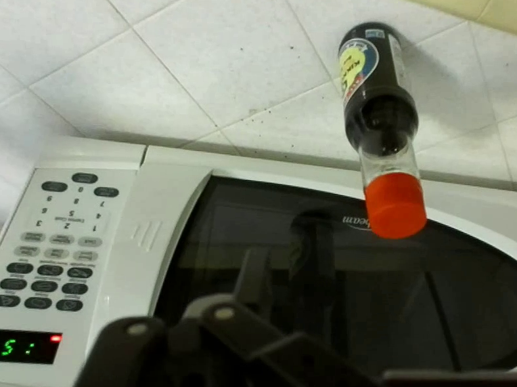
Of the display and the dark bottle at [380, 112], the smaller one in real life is the display.
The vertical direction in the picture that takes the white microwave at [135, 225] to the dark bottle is up.
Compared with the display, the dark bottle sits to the right in the photo.
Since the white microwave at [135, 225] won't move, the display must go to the right in the image to meet it.
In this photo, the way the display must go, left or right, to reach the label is right.
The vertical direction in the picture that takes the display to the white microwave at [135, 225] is up.
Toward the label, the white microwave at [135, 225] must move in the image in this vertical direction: up.
